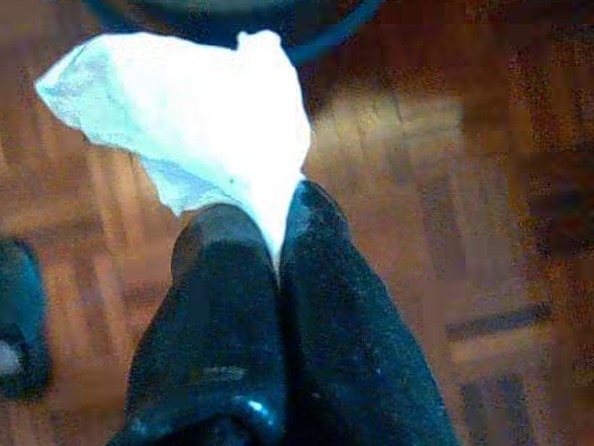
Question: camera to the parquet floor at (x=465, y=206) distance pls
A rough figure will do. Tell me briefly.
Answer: 62 cm, roughly.

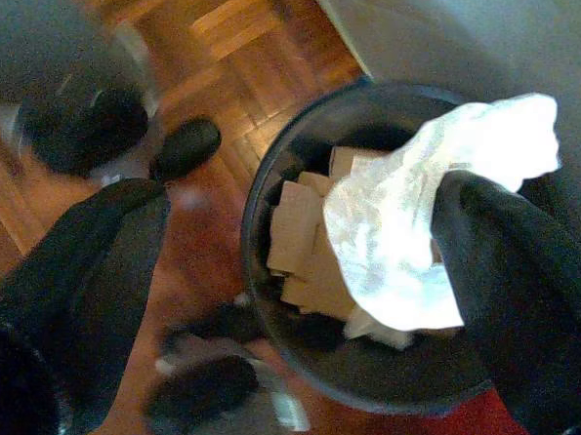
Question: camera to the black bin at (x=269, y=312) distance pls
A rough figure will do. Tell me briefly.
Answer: 36 cm, roughly.

